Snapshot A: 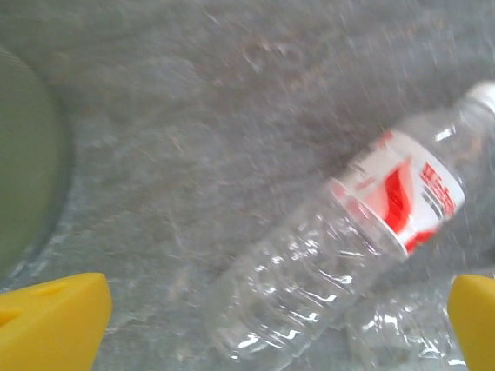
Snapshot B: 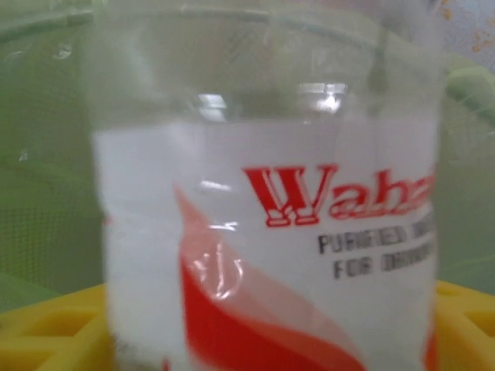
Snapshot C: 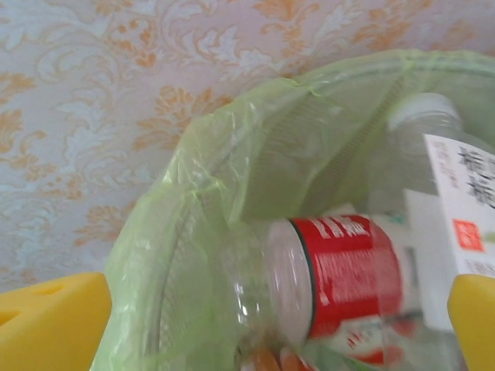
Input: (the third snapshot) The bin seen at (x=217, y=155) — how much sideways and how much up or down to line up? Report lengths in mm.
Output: Left: 29 millimetres, up: 5 millimetres
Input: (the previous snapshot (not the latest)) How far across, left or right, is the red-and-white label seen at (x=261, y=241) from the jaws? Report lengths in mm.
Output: Left: 3 millimetres
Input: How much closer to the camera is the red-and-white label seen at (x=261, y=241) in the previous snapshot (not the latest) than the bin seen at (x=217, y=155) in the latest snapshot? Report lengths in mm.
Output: 108 millimetres
